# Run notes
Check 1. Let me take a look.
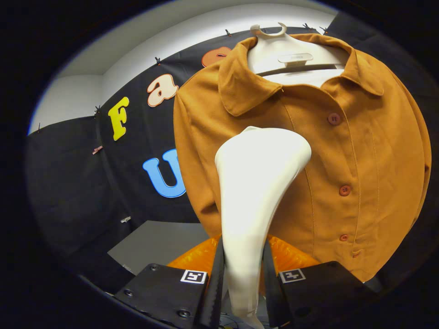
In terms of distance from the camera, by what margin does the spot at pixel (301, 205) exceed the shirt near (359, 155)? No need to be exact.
approx. 5 cm
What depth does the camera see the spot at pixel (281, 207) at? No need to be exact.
approx. 19 cm
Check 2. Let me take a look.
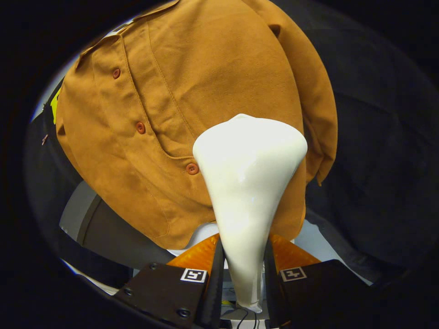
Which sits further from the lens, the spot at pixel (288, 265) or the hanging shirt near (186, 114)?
the hanging shirt near (186, 114)
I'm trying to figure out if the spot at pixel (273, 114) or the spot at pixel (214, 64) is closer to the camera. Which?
the spot at pixel (214, 64)
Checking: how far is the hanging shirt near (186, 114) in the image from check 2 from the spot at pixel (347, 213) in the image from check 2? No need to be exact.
approx. 76 cm
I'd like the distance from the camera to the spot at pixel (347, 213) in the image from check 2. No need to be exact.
approx. 47 cm
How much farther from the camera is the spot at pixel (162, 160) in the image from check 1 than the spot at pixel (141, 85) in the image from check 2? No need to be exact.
76 cm
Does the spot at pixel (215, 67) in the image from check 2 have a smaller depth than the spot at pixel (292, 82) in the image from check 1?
yes
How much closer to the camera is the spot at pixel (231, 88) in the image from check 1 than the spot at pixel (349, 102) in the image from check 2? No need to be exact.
19 cm
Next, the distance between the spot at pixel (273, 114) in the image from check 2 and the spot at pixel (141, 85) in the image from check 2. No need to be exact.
approx. 16 cm
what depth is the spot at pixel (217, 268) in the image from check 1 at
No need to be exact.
approx. 8 cm
